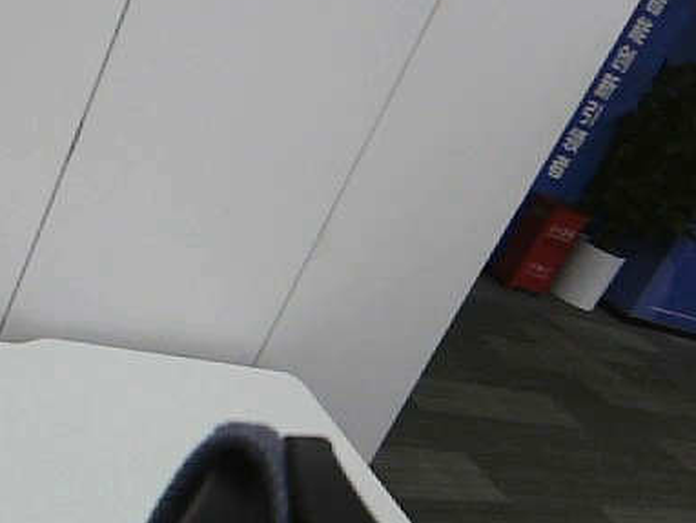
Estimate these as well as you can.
Next: the spot at x=208, y=184 or the spot at x=556, y=359, which is closer to the camera?
Answer: spot at x=208, y=184
Let me know the depth of the spot at x=365, y=226. I need it in m. Roughly is fine.
Answer: 1.3
Give me the depth of the spot at x=203, y=339. I need it in m. Roughly is fine.
Answer: 1.3
what depth is the spot at x=110, y=150 at
I need it in m. Roughly is fine.
Answer: 1.1
Compare the spot at x=627, y=423 with the spot at x=245, y=217: which one is closer to the camera?
Answer: spot at x=245, y=217
